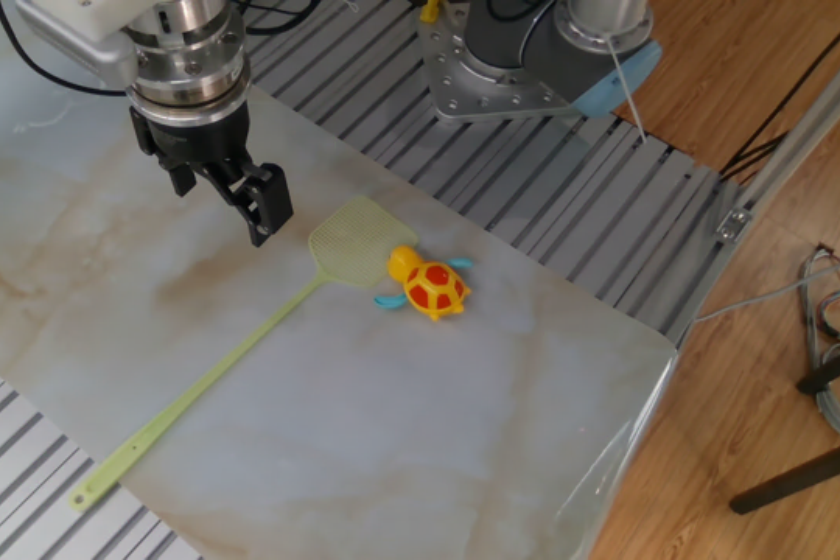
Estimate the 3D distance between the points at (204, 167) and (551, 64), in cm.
52.7
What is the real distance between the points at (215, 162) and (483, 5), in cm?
53.4
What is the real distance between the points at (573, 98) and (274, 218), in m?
0.50
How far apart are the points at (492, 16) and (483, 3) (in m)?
0.02
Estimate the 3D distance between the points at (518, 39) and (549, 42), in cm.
4.7
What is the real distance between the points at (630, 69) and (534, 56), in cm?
12.4
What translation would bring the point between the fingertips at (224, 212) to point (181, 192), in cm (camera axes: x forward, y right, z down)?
0.5, -4.0, -1.9
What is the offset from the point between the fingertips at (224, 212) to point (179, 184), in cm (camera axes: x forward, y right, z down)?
-0.3, -4.0, -2.5
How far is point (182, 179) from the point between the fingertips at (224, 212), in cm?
4.7
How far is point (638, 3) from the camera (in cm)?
77.6
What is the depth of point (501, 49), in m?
0.96
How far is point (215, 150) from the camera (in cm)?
52.6
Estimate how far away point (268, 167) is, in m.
0.54
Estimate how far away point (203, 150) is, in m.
0.52
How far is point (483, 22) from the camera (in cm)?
95.0
